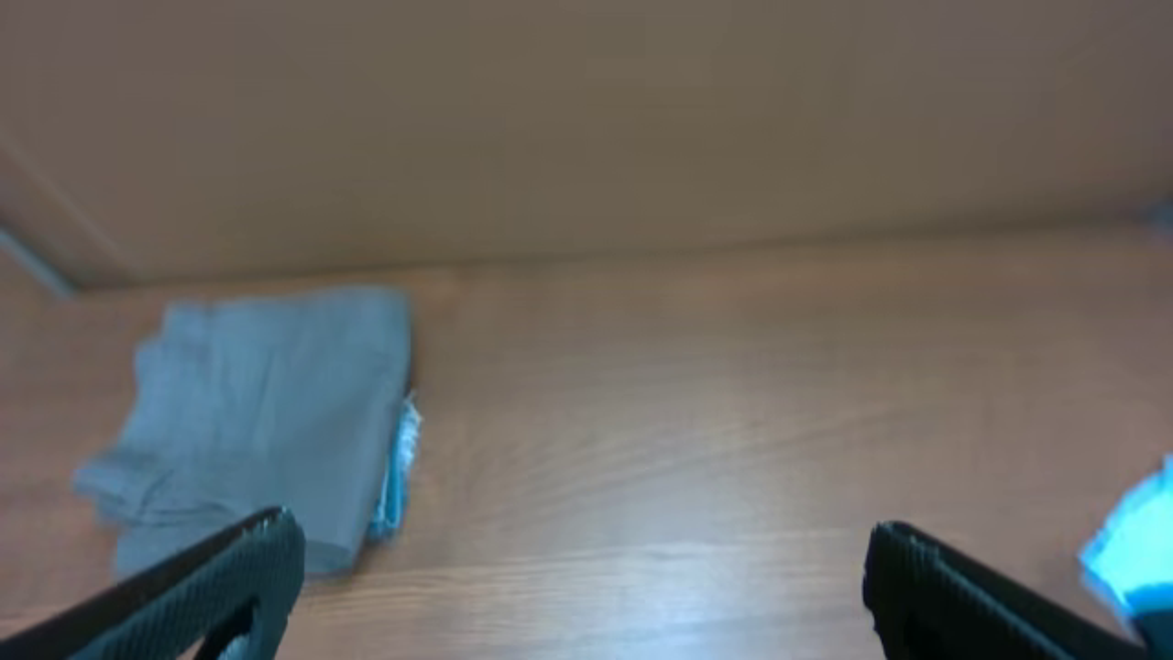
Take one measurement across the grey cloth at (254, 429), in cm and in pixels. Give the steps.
Physical size ≈ 24.2 cm
Edges: (123, 429), (393, 429)
Size in pixels = 393 - 123 = 270 px
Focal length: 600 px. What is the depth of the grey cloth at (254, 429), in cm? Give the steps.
Depth = focal length * physical size / size in pixels = 600 * 24.2 / 270 = 53.8 cm
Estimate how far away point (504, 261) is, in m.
0.778
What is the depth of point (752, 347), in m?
0.709
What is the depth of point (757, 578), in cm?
55.6
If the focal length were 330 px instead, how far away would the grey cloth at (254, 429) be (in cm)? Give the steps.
Depth = focal length * physical size / size in pixels = 330 * 24.2 / 270 = 29.6 cm
